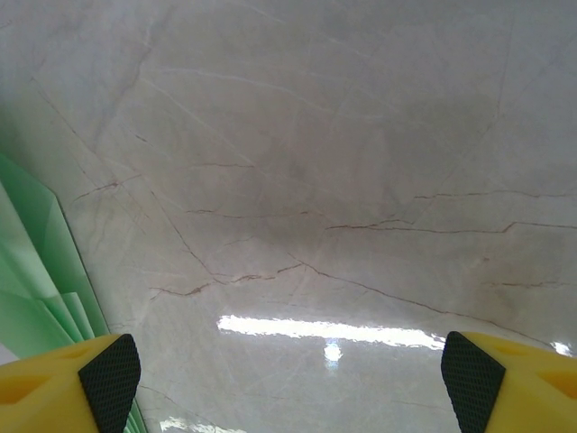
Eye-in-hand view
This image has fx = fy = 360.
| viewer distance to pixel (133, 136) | 134 mm |
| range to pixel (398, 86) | 97 mm |
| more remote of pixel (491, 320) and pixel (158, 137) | pixel (158, 137) |
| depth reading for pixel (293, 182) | 114 mm |
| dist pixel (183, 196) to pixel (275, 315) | 55 mm |
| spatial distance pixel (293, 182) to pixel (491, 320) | 71 mm |
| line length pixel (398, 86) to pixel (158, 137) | 85 mm |
